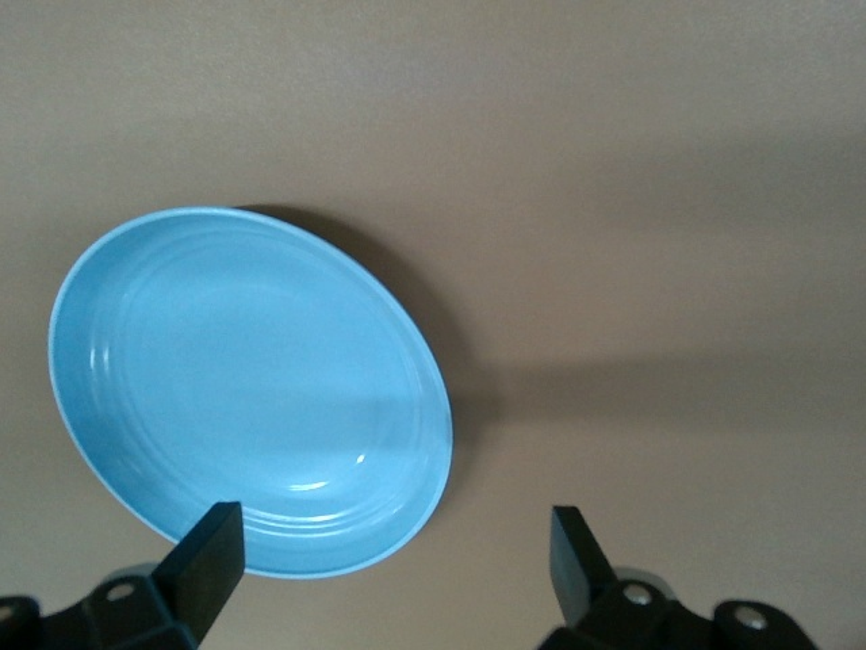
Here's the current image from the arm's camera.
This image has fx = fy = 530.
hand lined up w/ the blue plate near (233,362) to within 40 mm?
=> no
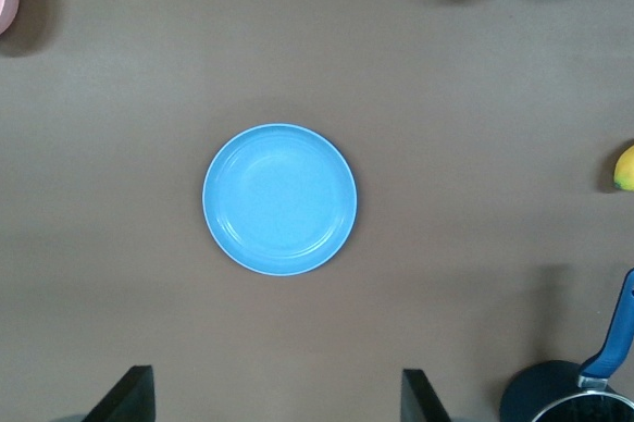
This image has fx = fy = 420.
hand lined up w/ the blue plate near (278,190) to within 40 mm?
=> no
